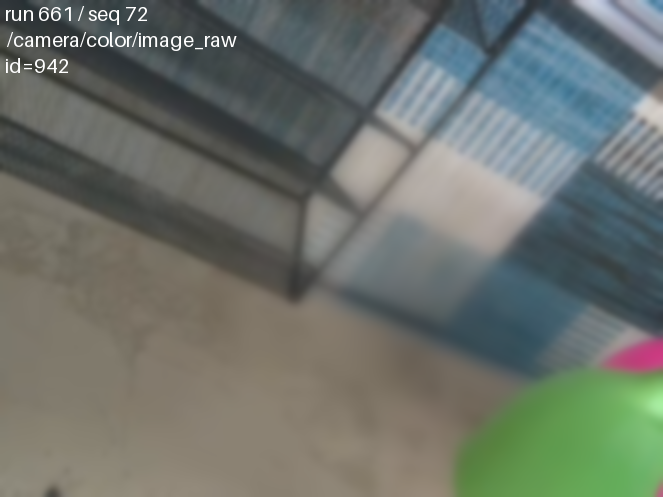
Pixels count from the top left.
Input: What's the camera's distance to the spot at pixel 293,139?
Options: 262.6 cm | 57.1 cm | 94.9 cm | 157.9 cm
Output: 57.1 cm
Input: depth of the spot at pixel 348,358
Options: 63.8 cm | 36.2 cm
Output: 63.8 cm
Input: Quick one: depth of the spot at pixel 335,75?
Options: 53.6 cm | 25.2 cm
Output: 53.6 cm
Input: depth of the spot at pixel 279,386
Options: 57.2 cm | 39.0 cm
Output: 57.2 cm
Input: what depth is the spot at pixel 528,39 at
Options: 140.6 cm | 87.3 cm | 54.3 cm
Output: 54.3 cm
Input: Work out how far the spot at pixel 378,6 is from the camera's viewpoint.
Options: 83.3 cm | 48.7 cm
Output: 48.7 cm
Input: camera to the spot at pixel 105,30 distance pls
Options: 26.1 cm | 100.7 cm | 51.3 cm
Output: 51.3 cm
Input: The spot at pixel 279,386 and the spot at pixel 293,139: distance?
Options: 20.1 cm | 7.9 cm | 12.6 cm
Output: 20.1 cm
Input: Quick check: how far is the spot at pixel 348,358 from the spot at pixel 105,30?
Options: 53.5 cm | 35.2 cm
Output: 35.2 cm
